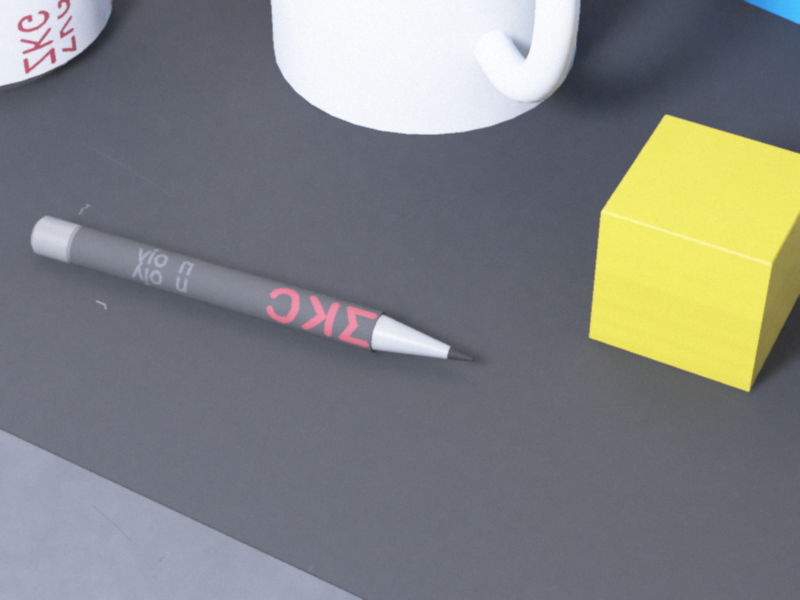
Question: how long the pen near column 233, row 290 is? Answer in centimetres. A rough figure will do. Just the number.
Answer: 11

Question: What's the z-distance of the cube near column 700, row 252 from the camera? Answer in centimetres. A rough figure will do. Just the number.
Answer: 40

